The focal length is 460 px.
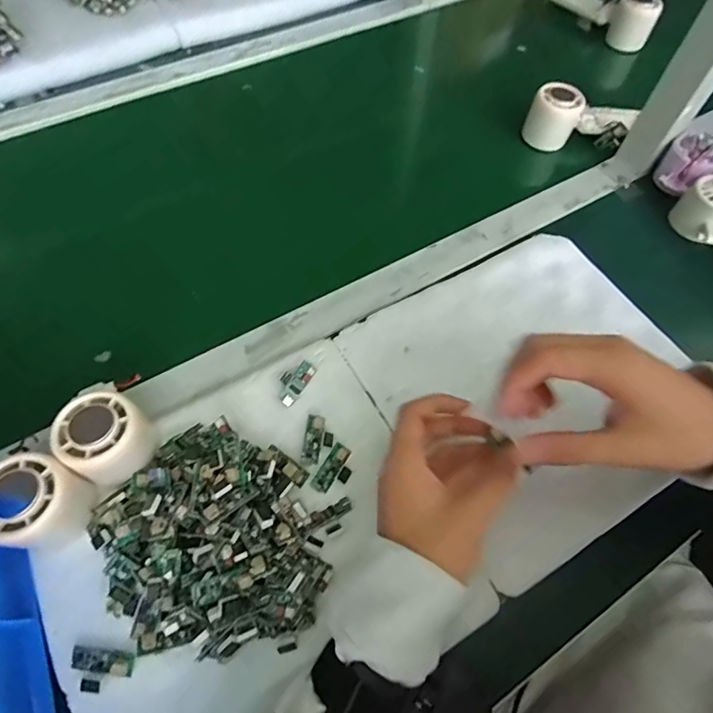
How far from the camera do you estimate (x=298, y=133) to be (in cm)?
77.4

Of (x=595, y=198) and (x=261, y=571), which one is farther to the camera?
(x=595, y=198)

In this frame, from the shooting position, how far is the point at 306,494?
0.348 m

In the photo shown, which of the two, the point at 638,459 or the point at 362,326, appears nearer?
the point at 638,459

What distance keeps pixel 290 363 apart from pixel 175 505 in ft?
0.478

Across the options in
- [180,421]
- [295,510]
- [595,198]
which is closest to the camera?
[295,510]

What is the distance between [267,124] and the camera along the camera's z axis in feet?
2.527

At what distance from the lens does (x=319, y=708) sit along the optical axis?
0.235 meters

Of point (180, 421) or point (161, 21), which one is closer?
point (180, 421)

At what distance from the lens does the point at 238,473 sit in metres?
0.324

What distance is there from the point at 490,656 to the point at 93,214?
2.694 feet

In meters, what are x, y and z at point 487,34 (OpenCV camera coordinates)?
(0.254, -0.625, 0.898)

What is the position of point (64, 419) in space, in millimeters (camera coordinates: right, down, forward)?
(-201, 43, 319)

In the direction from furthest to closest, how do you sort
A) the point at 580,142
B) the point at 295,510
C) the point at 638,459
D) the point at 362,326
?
the point at 580,142 → the point at 362,326 → the point at 295,510 → the point at 638,459

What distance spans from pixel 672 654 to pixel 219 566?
1.131 feet

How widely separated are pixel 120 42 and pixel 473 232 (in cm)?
53.8

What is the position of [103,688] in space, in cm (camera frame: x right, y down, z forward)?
(-15.5, 20.3, 28.4)

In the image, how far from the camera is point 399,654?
9.86 inches

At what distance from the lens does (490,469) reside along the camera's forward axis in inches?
12.18

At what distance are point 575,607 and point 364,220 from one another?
2.122ft

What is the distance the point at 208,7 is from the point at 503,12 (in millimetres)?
545

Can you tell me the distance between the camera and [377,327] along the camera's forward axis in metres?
0.429

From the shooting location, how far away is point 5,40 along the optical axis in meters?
0.562
